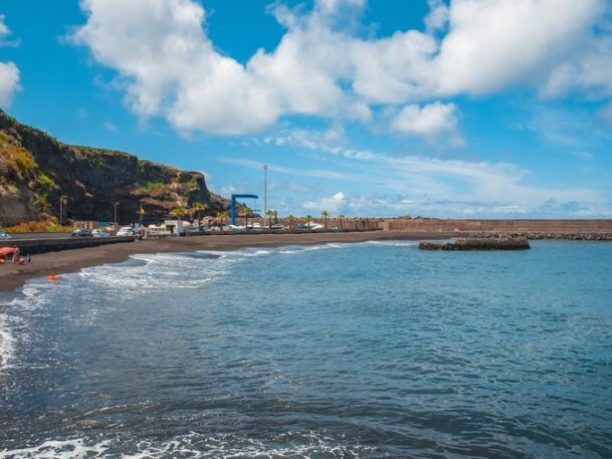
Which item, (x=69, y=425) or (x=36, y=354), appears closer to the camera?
(x=69, y=425)

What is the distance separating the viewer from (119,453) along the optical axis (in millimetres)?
7731

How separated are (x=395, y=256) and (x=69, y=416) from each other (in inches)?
2262

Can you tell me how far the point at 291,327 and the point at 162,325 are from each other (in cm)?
471

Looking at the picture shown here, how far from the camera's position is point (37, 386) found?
429 inches

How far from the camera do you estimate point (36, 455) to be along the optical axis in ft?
24.9

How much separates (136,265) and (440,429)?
38964mm

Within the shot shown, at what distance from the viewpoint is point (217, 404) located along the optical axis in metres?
10.2

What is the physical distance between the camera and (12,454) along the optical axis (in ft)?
24.8

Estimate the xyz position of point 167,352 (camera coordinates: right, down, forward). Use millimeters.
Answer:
(-3970, 3507, 14527)

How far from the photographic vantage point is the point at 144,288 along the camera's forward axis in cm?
2877

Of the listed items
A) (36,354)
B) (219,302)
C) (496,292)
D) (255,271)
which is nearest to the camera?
(36,354)

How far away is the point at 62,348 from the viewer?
14.4 meters

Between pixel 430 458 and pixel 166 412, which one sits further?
pixel 166 412

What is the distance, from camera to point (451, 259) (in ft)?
206

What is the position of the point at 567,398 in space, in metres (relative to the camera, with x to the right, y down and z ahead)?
(5.77, 3.73, 11.53)

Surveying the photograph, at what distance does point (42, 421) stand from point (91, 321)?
10237 millimetres

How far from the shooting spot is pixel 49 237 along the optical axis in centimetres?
5770

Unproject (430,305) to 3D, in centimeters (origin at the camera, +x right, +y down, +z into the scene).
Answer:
(606, 373, 2519)

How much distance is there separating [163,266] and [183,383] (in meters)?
34.5

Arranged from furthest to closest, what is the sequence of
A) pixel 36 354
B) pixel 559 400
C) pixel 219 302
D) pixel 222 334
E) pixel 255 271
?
pixel 255 271
pixel 219 302
pixel 222 334
pixel 36 354
pixel 559 400

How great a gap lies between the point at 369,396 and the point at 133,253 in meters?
50.6

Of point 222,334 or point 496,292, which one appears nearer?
point 222,334
